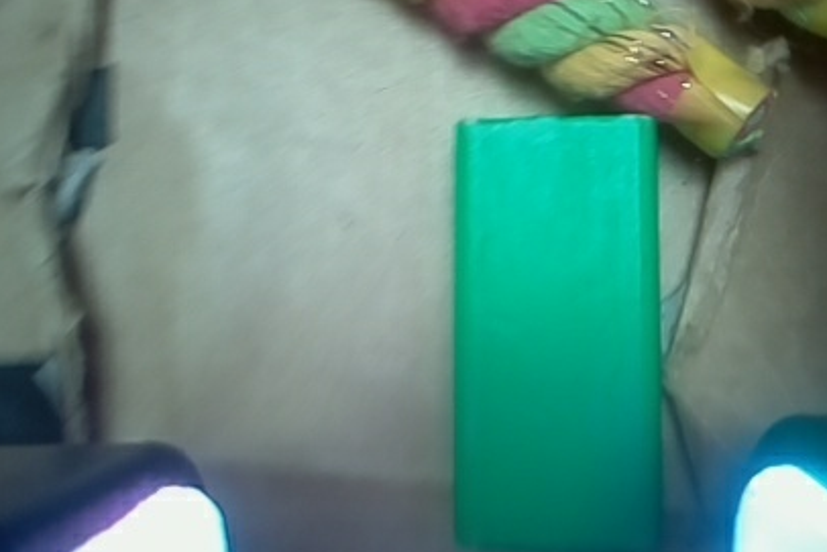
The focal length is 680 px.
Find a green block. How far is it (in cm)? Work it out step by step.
Position in the image: (555, 296)
Edges: (455, 336), (658, 336)
Size in the image = 658 − 455 = 203 px
Physical size ≈ 2.9 cm
Depth = focal length × physical size / size in the image = 680 × 2.9 / 203 = 9.7 cm
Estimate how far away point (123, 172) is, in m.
0.110
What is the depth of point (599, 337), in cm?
9.4
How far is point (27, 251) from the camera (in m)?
0.107
